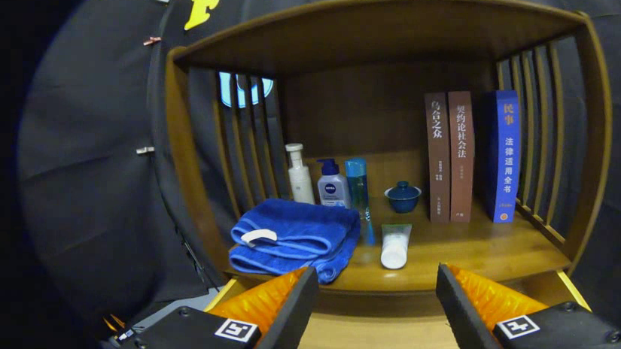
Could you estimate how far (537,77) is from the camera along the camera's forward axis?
239mm

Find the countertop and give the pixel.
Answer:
[485, 253]

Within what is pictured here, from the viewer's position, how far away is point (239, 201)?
0.437 meters

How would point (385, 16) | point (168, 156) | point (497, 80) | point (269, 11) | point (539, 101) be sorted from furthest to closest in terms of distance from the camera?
point (168, 156) → point (269, 11) → point (497, 80) → point (539, 101) → point (385, 16)

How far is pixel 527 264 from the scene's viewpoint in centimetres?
20.9

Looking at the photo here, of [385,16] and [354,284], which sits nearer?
[385,16]

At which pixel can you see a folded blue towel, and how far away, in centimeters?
(293,238), 34.1 centimeters

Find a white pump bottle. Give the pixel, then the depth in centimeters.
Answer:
(299,174), 51.0 centimeters

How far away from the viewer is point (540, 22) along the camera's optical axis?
5.23 inches

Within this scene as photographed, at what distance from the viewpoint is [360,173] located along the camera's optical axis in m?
0.455

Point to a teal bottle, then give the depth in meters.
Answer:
[357,186], 0.466 meters

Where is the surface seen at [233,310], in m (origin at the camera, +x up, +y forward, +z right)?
(-0.069, 0.093, -0.040)

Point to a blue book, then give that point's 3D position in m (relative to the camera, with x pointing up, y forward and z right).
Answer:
[504,156], at (0.035, 0.305, 0.307)

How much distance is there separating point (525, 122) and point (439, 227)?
0.279 m

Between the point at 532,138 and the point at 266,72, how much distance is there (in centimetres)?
56.0

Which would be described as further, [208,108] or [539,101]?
[208,108]

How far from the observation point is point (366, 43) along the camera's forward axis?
33.5cm

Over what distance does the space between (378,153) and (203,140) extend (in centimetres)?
88.7

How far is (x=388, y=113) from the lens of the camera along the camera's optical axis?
1.747 feet

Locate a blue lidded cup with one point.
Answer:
(403,197)

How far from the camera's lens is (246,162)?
18.69 inches

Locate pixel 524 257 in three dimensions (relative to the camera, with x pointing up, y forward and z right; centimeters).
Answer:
(-13.8, 22.4, 28.2)

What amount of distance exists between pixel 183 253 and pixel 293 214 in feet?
3.876
